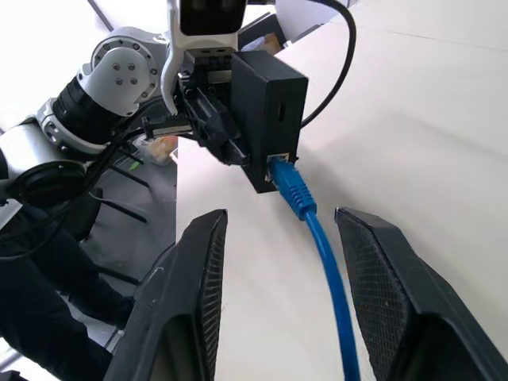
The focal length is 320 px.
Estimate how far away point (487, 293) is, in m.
0.17
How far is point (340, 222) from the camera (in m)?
0.10
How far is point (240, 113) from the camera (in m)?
0.16
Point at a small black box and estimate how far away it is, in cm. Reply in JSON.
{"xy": [268, 90], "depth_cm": 13.2}
